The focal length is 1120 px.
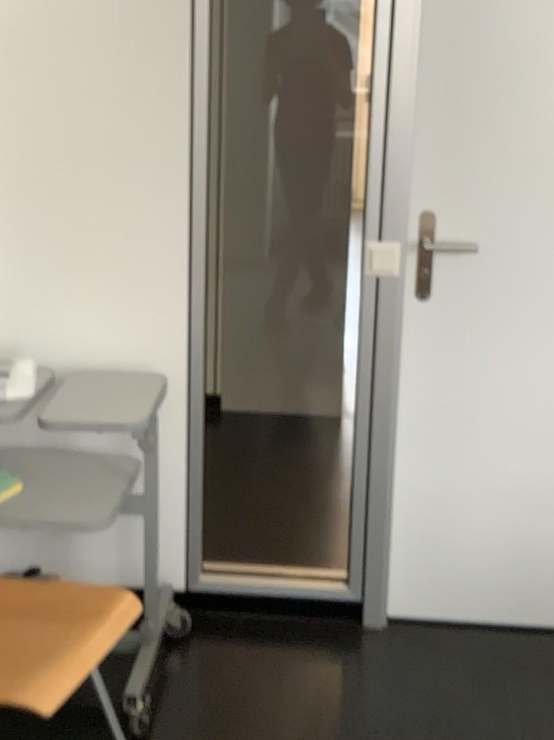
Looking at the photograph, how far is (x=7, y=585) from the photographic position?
2.53 metres

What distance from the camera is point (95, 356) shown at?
287 cm

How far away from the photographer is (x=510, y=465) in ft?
9.73

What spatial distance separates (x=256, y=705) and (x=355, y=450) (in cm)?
67

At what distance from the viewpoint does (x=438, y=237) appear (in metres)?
2.79

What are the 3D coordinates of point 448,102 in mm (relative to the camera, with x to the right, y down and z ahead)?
(416, -646, 2681)

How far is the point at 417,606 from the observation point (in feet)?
10.2

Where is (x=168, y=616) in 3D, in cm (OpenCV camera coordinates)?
(-27, 60, 277)

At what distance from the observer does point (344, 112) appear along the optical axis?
13.7ft

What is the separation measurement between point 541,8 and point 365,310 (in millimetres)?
832

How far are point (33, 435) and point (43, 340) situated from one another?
0.33 m

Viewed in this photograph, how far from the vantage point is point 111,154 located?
271cm

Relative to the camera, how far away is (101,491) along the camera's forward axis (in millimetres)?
2694

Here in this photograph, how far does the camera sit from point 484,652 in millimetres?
3003

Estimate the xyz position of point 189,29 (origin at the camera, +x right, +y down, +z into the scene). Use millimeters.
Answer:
(-207, -804, 2583)
